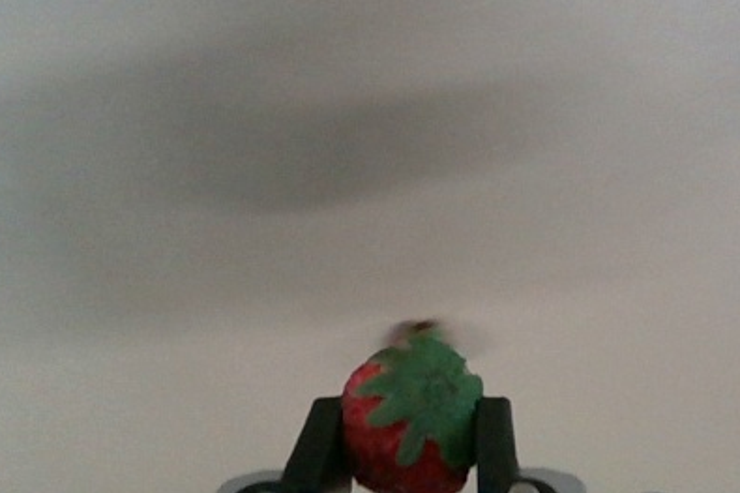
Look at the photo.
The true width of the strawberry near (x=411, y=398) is 31mm.
